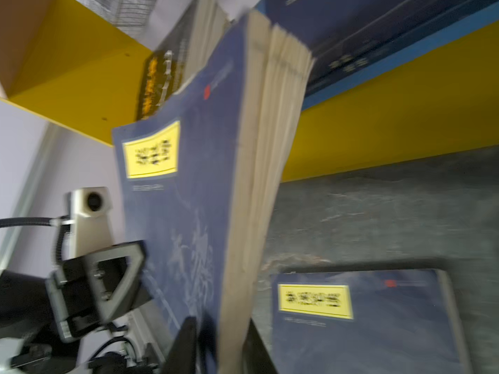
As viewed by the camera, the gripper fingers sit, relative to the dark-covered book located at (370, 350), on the left.
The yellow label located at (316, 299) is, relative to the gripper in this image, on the right.
